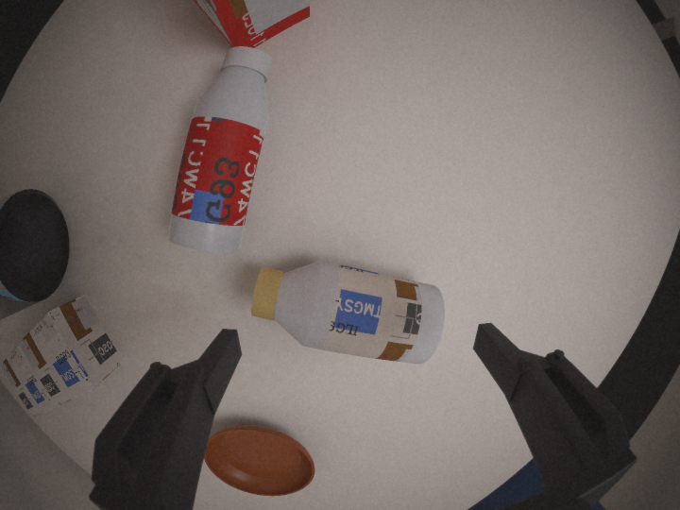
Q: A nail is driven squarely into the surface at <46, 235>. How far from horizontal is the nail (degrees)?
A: 0
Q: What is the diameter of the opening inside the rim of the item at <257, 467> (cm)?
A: 9.6
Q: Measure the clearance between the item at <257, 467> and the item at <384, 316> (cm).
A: 9.3
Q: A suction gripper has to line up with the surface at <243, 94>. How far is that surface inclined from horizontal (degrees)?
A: 36
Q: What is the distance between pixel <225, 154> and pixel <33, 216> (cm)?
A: 16.9
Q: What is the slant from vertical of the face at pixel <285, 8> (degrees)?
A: 0
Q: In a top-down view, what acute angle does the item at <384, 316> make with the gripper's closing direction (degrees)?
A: 14
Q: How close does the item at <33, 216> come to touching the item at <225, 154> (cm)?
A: 12.3
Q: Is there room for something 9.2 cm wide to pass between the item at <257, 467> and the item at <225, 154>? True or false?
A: true
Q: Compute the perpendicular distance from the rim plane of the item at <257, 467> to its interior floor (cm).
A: 1.6
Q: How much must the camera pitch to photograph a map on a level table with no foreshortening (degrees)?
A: 11
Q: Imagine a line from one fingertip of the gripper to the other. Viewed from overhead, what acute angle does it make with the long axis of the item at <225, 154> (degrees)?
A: 77
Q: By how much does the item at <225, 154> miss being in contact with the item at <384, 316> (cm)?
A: 1.7
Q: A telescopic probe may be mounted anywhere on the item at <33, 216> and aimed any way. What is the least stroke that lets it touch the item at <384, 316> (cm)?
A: 17.5
